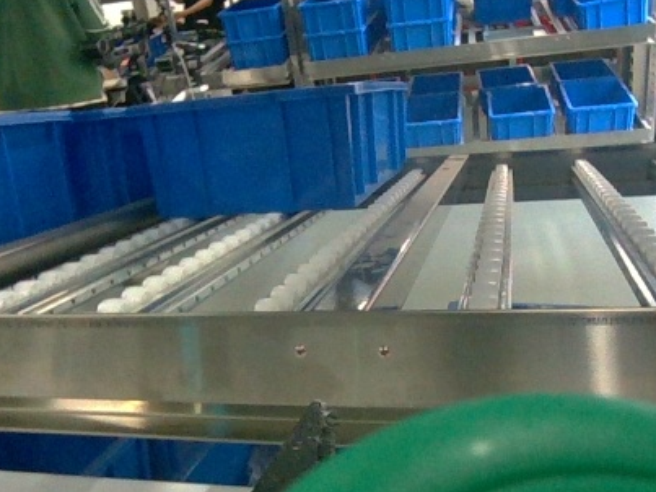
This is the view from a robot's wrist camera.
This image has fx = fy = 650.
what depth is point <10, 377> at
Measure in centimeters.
Looking through the camera, point <10, 377> is about 50.1 centimeters away.

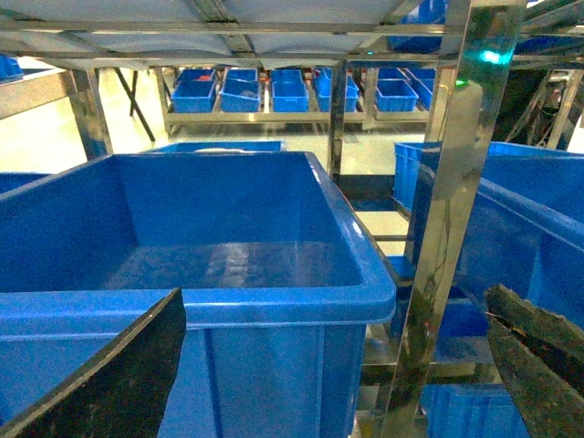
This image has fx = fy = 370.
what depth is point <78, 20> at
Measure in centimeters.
Looking through the camera, point <78, 20> is about 42.6 centimeters away.

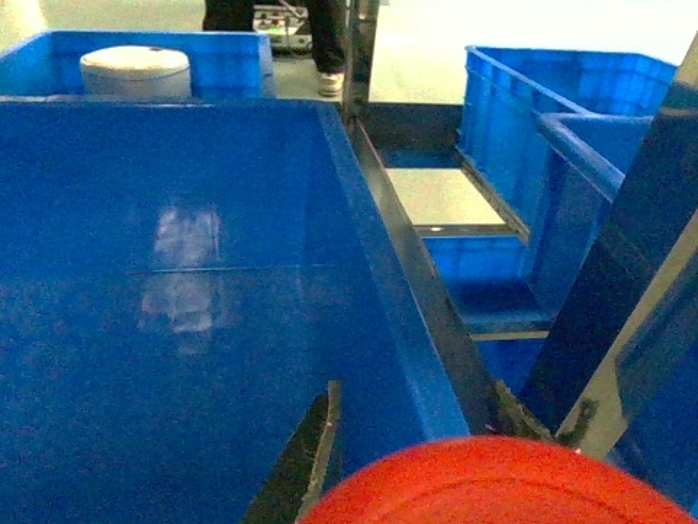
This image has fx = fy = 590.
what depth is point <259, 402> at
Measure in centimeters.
Looking through the camera, point <259, 402> is about 45.0 centimeters away.

